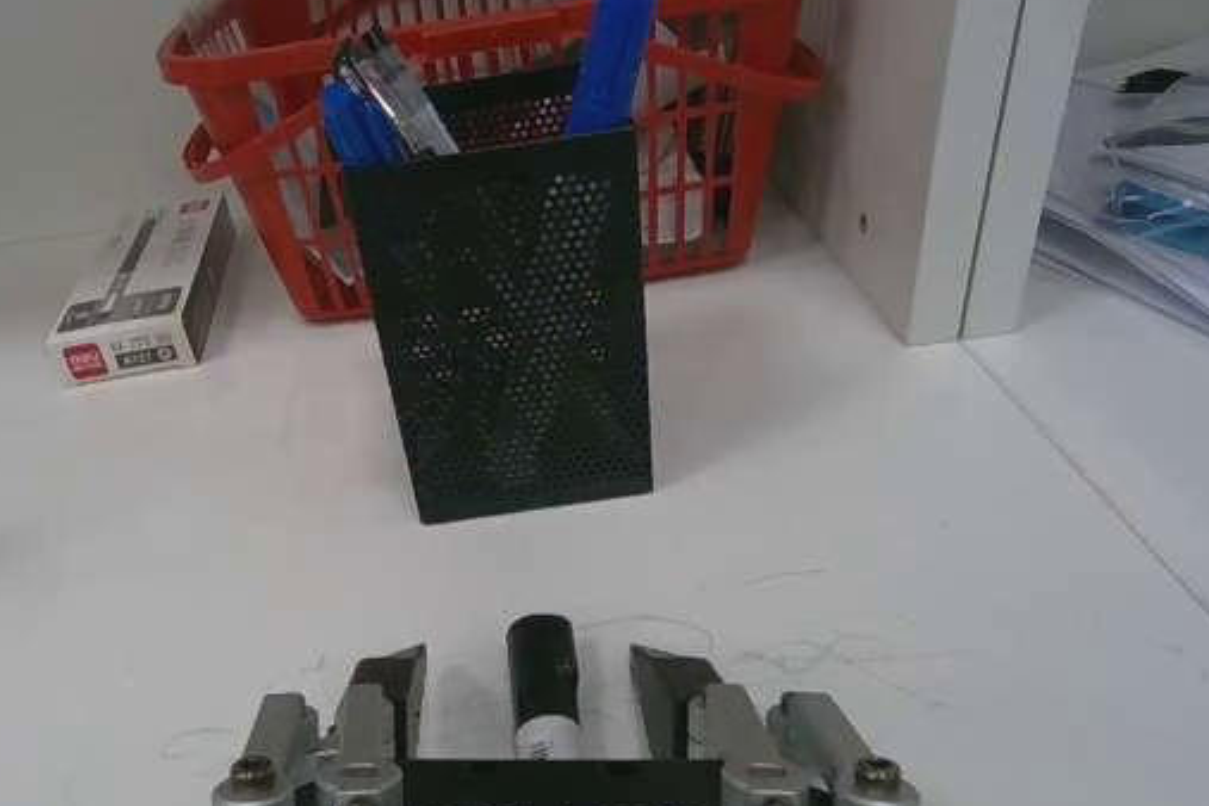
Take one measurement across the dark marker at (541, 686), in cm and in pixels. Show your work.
Actual size ≈ 1.4 cm
Edges: (511, 689), (578, 684)
Size in the image = √((578 − 511)² + (689 − 684)²) = 67 px
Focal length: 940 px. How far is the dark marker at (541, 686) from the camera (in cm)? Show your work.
Depth = focal length × actual size ÷ size in the image = 940 × 1.4 ÷ 67 = 19.6 cm
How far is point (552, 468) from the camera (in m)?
0.26
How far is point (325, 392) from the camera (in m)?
0.34
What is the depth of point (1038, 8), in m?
0.25
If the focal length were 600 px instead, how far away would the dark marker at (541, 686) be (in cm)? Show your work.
Depth = focal length × actual size ÷ size in the image = 600 × 1.4 ÷ 67 = 12.5 cm
